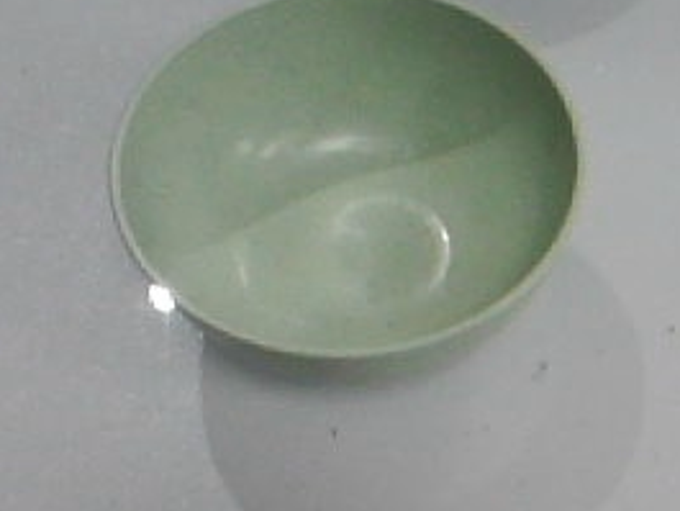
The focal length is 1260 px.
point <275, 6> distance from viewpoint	41.2 cm
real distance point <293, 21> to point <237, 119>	3.9 cm
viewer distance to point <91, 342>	40.8 cm
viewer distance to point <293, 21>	41.8 cm
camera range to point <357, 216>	43.1 cm
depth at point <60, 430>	39.1 cm
